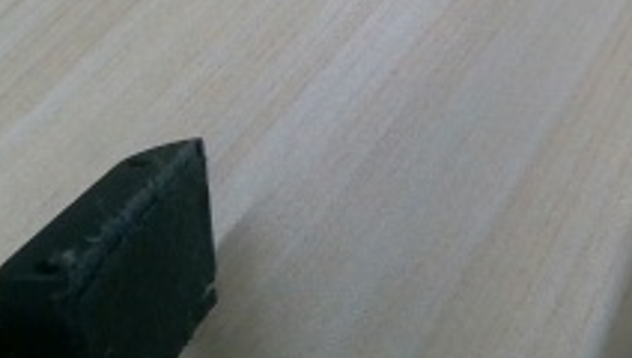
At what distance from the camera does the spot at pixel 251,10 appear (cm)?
12.8 centimetres
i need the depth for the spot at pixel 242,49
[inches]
4.9 inches
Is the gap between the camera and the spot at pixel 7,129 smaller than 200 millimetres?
yes
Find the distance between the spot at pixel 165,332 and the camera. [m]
0.082 metres
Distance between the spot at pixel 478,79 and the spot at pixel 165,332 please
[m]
0.069 metres
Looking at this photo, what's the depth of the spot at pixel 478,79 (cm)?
11.5 centimetres
